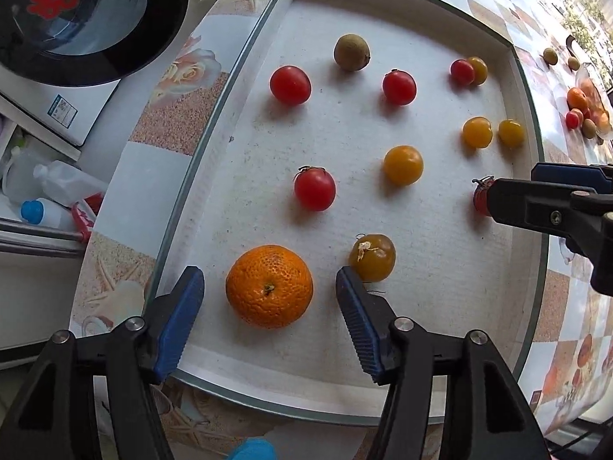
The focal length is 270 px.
Prompt: If the yellow-orange tomato near (403, 164) drifted to the right in the image and the mandarin near (268, 282) didn't move, would the two get closer horizontally?
Response: no

Prompt: Knock the yellow-orange tomato near (403, 164) into the mandarin near (268, 282): which way does the mandarin near (268, 282) go on camera, right or left?
Response: left

